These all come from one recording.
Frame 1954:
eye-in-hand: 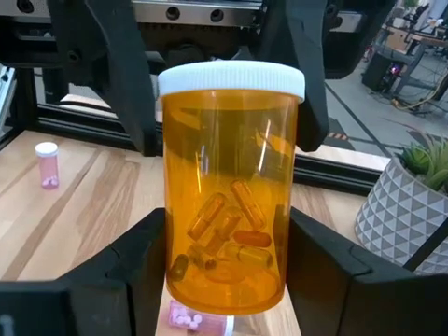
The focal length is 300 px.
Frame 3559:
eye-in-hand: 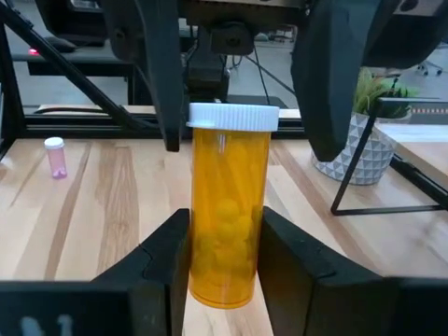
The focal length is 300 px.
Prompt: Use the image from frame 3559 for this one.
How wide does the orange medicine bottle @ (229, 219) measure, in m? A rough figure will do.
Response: 0.02 metres

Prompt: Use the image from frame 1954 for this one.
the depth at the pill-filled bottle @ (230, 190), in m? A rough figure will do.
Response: 0.08 metres

